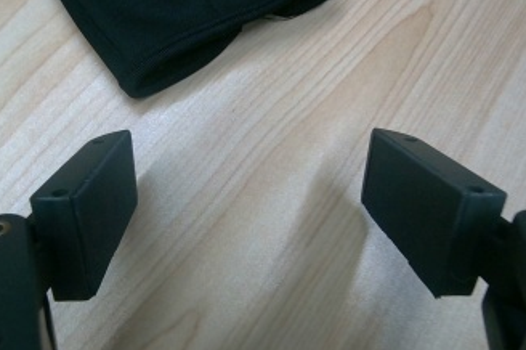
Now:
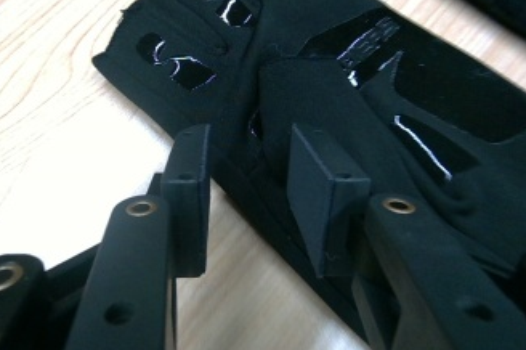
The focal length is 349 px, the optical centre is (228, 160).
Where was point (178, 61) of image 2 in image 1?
out of view
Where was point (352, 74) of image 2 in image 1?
out of view
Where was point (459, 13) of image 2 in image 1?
out of view
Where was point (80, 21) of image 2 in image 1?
out of view
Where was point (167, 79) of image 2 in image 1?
out of view
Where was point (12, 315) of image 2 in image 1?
on the gripper
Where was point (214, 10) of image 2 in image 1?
out of view
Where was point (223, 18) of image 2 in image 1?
out of view
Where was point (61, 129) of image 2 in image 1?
out of view
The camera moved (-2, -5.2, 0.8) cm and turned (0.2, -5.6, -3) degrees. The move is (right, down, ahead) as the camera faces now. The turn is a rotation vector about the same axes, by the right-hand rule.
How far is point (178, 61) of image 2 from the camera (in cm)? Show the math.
In image 1: out of view, so can't triangulate
Depth by eye ≈ 12.8 cm
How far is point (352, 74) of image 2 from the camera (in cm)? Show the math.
In image 1: out of view, so can't triangulate
Depth by eye ≈ 12.2 cm
